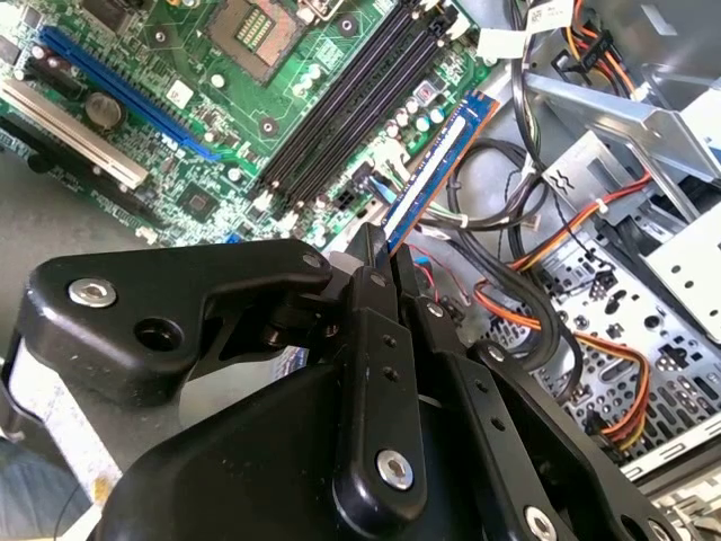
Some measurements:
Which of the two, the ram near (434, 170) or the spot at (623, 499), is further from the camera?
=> The ram near (434, 170).
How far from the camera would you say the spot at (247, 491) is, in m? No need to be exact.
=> 0.06 metres.
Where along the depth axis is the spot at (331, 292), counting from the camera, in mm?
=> 116 millimetres.
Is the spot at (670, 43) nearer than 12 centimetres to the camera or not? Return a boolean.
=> False
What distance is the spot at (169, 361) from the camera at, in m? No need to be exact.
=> 0.07 metres.
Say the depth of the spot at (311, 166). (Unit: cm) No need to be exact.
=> 28 centimetres.
